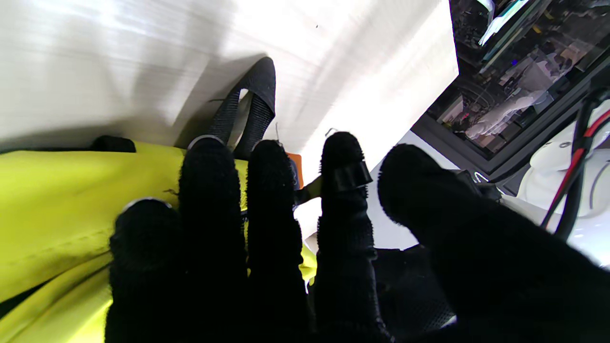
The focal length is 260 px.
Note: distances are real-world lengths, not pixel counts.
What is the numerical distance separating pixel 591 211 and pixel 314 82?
0.701 ft

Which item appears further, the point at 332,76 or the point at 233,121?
the point at 332,76

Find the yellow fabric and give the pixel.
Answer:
[62, 199]

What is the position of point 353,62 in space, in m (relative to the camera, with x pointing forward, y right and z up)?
(0.229, 0.053, 0.096)

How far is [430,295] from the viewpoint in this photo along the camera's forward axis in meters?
0.196

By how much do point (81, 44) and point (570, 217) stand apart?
0.910 feet

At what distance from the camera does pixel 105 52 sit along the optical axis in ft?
0.298

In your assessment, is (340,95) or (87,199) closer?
(87,199)

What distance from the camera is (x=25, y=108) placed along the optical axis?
0.278 feet

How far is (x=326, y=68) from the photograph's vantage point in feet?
0.672

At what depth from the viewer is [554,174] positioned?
0.221 meters

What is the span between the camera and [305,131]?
25.9 centimetres

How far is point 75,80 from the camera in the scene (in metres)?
0.090

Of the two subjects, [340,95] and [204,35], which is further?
[340,95]

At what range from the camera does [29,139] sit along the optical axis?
3.63 inches

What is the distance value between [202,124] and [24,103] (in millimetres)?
76

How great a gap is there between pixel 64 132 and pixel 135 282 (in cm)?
7.4

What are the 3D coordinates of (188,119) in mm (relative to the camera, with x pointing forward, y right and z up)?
(141, -57, 28)
